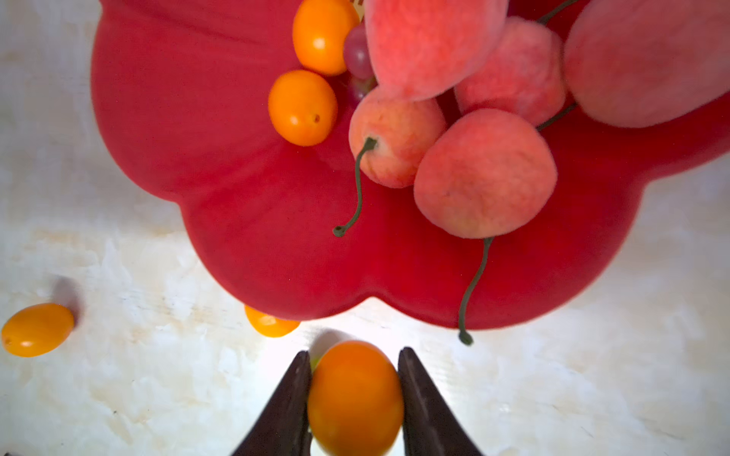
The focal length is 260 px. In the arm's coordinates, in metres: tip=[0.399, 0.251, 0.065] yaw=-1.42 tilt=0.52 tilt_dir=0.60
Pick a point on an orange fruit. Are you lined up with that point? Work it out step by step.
Orange fruit: at (356, 395)
Where the gripper would land: (352, 362)
Gap right in the image: about 0.005 m
Gap up in the image: about -0.001 m
Image right, in the arm's axes = (cos(yaw), sin(yaw)) = (cos(-1.42), sin(-1.42)) = (0.150, -0.989)
Image up, in the arm's axes = (-sin(yaw), cos(yaw)) = (0.989, 0.150)
Move = gap right * image right + gap up * image up = 0.005 * (0.150, -0.989) + (-0.001) * (0.989, 0.150) = (0.000, -0.005) m
Goal = tip + move = (0.399, 0.251) + (0.000, -0.005) = (0.399, 0.246) m
Length of the move = sqrt(0.000^2 + (-0.005)^2) = 0.005 m
Lined up (within 0.02 m)? 0.005 < 0.02, so yes
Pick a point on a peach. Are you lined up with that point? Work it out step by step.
Peach: at (487, 173)
Where the gripper would land: (352, 362)
Gap right in the image: about 0.044 m
Gap up in the image: about 0.062 m
Image right, in the arm's axes = (cos(yaw), sin(yaw)) = (cos(-1.42), sin(-1.42)) = (0.150, -0.989)
Image up, in the arm's axes = (-sin(yaw), cos(yaw)) = (0.989, 0.150)
Move = gap right * image right + gap up * image up = 0.044 * (0.150, -0.989) + 0.062 * (0.989, 0.150) = (0.068, -0.034) m
Goal = tip + move = (0.399, 0.251) + (0.068, -0.034) = (0.467, 0.217) m
Length of the move = sqrt(0.068^2 + (-0.034)^2) = 0.076 m
Lined up (within 0.02 m)? 0.076 >= 0.02, so no
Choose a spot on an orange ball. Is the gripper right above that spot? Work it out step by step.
Orange ball: at (302, 100)
Where the gripper would land: (352, 362)
Gap right in the image: about -0.026 m
Gap up in the image: about 0.099 m
Image right, in the arm's axes = (cos(yaw), sin(yaw)) = (cos(-1.42), sin(-1.42)) = (0.150, -0.989)
Image up, in the arm's axes = (-sin(yaw), cos(yaw)) = (0.989, 0.150)
Move = gap right * image right + gap up * image up = -0.026 * (0.150, -0.989) + 0.099 * (0.989, 0.150) = (0.094, 0.041) m
Goal = tip + move = (0.399, 0.251) + (0.094, 0.041) = (0.493, 0.292) m
Length of the move = sqrt(0.094^2 + 0.041^2) = 0.103 m
Lined up (within 0.02 m)? 0.103 >= 0.02, so no
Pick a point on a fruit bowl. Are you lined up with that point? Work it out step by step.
Fruit bowl: at (188, 62)
Where the gripper would land: (352, 362)
Gap right in the image: about -0.089 m
Gap up in the image: about 0.123 m
Image right, in the arm's axes = (cos(yaw), sin(yaw)) = (cos(-1.42), sin(-1.42)) = (0.150, -0.989)
Image up, in the arm's axes = (-sin(yaw), cos(yaw)) = (0.989, 0.150)
Move = gap right * image right + gap up * image up = -0.089 * (0.150, -0.989) + 0.123 * (0.989, 0.150) = (0.108, 0.106) m
Goal = tip + move = (0.399, 0.251) + (0.108, 0.106) = (0.507, 0.357) m
Length of the move = sqrt(0.108^2 + 0.106^2) = 0.151 m
Lined up (within 0.02 m)? 0.151 >= 0.02, so no
